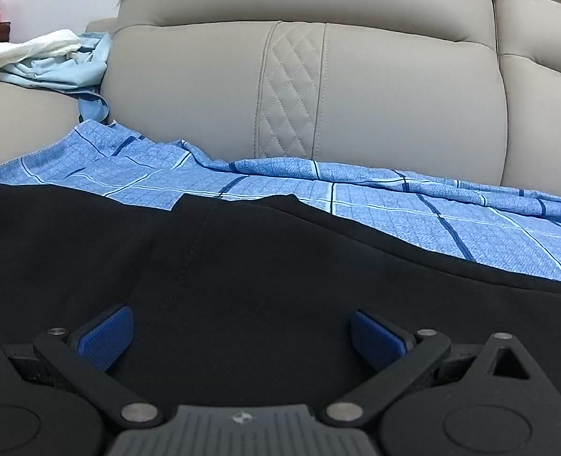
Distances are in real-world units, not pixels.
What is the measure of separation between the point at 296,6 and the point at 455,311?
19.64 inches

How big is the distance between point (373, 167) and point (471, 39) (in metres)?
0.286

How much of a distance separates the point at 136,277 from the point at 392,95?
411mm

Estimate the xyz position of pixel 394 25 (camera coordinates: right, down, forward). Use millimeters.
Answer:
(182, -305, 452)

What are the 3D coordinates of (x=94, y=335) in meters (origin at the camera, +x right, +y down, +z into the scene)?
(-0.055, 0.032, 0.090)

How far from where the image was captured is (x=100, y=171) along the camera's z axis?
0.381 metres

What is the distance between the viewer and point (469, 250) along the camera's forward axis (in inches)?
9.58

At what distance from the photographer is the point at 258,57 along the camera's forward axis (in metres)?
0.458

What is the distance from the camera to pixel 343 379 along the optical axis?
0.369 ft

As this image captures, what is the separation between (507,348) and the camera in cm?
7.6

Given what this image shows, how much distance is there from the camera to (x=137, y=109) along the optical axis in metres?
0.509

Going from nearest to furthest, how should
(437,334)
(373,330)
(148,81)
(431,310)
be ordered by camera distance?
(437,334)
(373,330)
(431,310)
(148,81)

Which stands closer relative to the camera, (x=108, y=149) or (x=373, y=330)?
(x=373, y=330)

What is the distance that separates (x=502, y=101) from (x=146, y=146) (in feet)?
1.776

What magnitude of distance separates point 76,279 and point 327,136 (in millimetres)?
376

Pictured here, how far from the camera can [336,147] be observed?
45.2cm

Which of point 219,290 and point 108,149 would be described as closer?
point 219,290

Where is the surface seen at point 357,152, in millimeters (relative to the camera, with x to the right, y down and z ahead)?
(102, -99, 448)

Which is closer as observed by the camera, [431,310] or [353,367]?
[353,367]

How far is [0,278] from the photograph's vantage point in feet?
0.449

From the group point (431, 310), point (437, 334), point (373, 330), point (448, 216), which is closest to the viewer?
point (437, 334)

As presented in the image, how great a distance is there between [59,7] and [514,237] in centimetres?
127.5

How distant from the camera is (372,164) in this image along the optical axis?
17.64 inches
